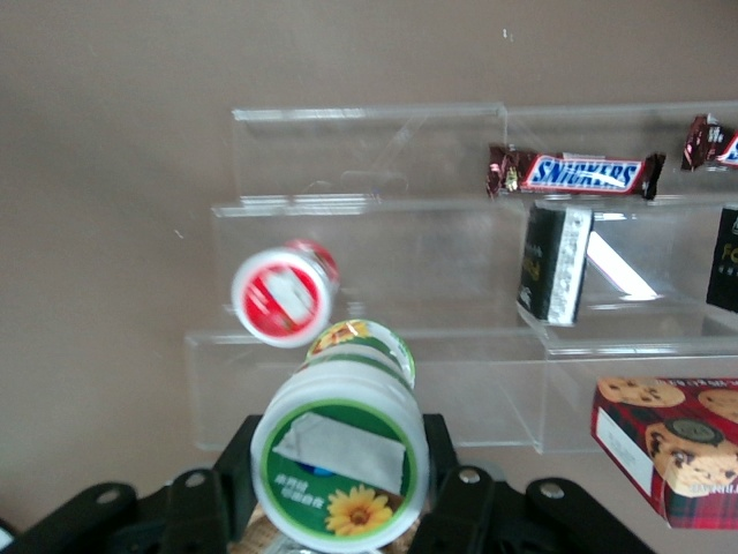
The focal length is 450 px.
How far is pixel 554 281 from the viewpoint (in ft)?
0.936

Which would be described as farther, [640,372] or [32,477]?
[32,477]

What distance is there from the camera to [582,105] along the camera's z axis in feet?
1.296

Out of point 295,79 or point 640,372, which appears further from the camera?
point 295,79

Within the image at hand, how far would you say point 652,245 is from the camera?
40.9 centimetres

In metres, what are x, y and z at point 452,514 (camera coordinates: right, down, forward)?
(0.016, 0.047, 0.088)

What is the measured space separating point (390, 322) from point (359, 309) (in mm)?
32

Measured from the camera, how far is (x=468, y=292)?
0.424 metres

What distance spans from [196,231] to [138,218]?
0.056 meters

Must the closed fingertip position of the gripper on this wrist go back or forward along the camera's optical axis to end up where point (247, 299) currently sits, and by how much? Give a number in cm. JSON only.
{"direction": "forward", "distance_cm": 10.2}

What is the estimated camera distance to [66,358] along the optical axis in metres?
0.442

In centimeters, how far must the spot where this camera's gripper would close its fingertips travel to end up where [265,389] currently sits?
22.6

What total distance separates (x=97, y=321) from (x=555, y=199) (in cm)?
44.7

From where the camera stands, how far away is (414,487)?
0.120 metres

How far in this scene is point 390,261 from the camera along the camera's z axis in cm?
42.0

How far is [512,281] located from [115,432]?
1.410ft

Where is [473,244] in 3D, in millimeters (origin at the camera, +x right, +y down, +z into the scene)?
(93, -31, 416)

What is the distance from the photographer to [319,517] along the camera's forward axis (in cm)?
12.3

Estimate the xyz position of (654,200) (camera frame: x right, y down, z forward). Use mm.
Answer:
(255, -71, 402)

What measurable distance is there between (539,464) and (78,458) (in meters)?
0.481

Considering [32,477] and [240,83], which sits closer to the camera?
[240,83]

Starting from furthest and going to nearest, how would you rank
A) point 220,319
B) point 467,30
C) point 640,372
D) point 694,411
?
point 220,319 > point 467,30 > point 640,372 > point 694,411

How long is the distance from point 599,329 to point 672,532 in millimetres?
269

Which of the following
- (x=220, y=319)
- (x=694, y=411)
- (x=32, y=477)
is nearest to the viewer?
(x=694, y=411)

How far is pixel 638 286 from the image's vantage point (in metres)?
0.415

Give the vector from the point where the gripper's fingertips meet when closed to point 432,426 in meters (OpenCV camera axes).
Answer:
(0.027, -0.009, -0.023)

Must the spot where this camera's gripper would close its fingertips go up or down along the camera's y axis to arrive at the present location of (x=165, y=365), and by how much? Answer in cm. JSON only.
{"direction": "down", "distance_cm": 3.4}
